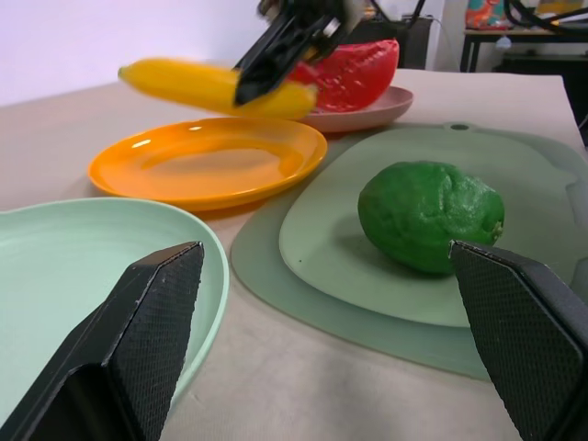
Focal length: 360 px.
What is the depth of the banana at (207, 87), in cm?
25.5
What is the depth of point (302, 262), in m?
0.195
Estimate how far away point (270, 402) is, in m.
0.131
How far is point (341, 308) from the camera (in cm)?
16.7
